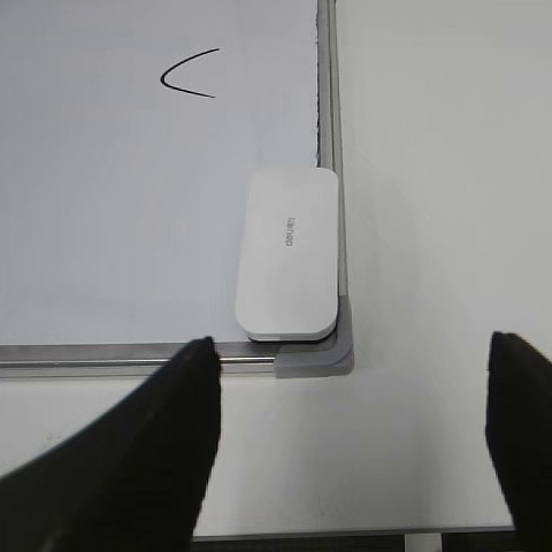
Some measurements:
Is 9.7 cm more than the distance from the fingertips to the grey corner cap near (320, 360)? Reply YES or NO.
NO
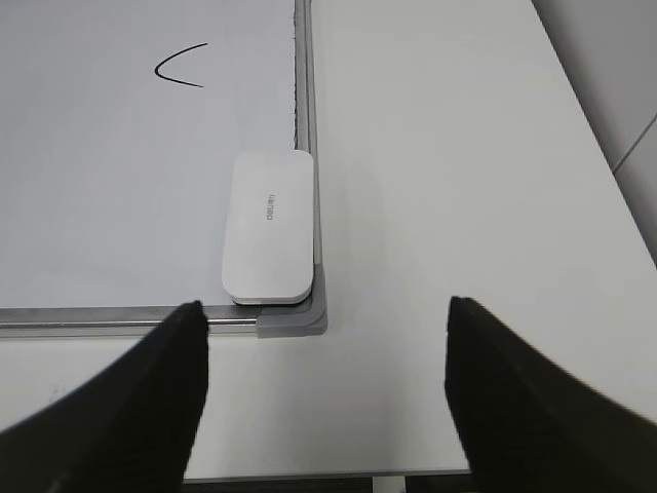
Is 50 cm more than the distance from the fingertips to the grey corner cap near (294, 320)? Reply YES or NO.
YES
